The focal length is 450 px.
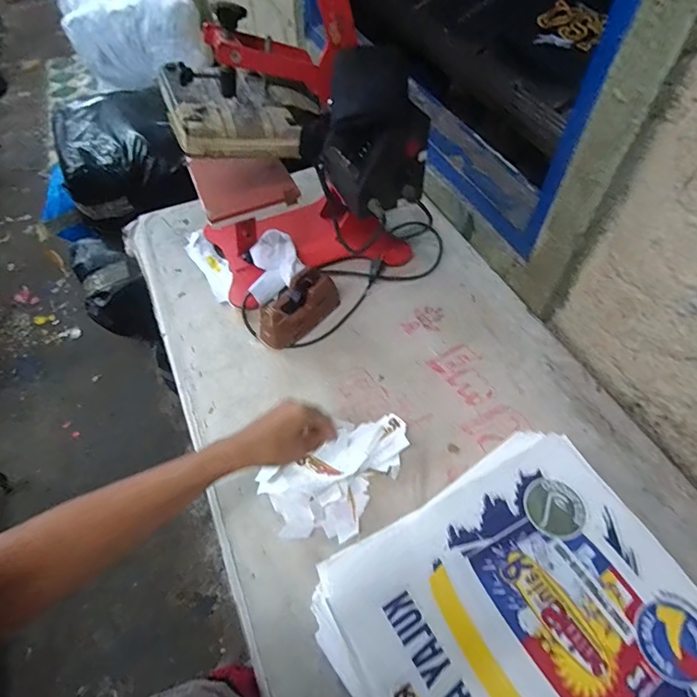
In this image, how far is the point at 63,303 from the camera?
2044 millimetres

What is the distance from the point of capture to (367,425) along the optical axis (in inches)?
27.04

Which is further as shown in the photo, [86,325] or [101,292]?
[86,325]

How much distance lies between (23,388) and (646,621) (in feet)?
6.719

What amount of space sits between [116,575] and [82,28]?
2378mm

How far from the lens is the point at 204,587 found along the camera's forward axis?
4.157 ft

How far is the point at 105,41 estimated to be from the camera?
2.196m

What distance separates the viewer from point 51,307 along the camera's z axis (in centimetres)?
204.6

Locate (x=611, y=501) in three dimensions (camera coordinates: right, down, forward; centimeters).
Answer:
(33.8, 19.6, 57.6)

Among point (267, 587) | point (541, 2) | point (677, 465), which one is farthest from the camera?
point (541, 2)

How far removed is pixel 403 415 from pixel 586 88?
509mm

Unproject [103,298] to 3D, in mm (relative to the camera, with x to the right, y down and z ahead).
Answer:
(-697, -142, 1277)

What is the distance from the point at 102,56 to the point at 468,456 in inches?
106.32

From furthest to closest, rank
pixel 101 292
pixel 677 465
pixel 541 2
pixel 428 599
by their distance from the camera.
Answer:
1. pixel 541 2
2. pixel 101 292
3. pixel 677 465
4. pixel 428 599

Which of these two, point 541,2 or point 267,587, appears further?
point 541,2

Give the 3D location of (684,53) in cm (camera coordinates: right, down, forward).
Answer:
(35.3, -31.0, 47.2)

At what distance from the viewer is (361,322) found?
0.822m

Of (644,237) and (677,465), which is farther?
(677,465)

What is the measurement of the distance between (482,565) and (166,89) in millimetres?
788

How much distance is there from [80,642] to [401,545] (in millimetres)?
1129

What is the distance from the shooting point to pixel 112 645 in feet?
3.862

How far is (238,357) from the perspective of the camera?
782mm

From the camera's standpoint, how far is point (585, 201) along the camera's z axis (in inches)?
24.59
